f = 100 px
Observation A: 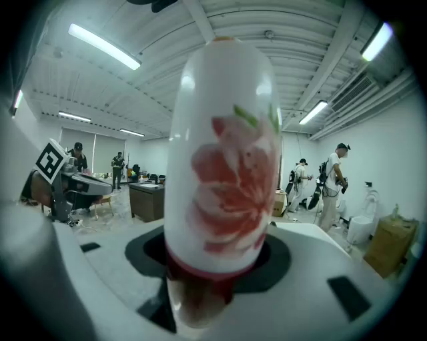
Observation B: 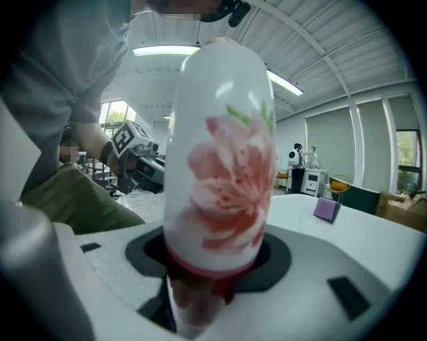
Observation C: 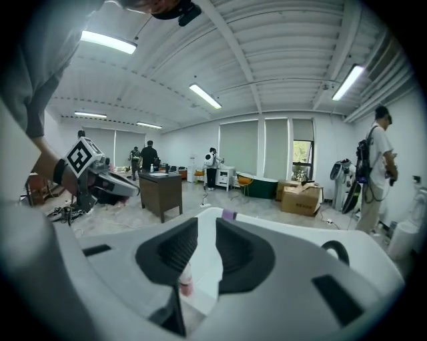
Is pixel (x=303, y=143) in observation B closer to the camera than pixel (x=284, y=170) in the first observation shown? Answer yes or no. Yes
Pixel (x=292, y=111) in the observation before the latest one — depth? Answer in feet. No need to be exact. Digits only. 8
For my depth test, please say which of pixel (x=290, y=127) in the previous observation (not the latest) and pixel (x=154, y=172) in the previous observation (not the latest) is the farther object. pixel (x=290, y=127) in the previous observation (not the latest)
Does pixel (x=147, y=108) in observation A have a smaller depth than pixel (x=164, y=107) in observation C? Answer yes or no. Yes
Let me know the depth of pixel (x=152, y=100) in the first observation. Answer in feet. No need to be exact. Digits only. 7
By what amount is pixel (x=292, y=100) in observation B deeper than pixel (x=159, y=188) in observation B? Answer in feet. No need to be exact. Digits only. 6
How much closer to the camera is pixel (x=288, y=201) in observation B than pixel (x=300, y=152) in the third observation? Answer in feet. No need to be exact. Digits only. 7
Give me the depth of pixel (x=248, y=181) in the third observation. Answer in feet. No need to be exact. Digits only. 8
